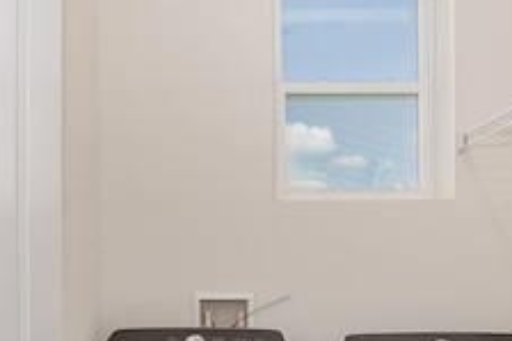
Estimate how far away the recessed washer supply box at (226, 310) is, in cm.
195.8
